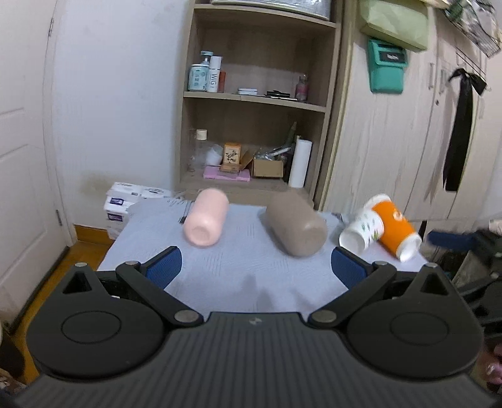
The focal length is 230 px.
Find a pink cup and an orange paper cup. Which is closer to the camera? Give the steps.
Pink cup: at (207, 221), depth ~ 33.5 cm
Orange paper cup: at (393, 228), depth ~ 38.7 cm
Depths: 33.5 < 38.7
Closer: pink cup
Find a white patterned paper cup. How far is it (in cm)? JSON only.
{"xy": [362, 231], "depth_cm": 36.4}
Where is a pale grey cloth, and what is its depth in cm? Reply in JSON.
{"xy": [219, 269], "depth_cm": 31.6}
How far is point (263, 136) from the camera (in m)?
0.996
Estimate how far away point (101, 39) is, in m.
0.784
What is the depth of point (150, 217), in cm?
40.7
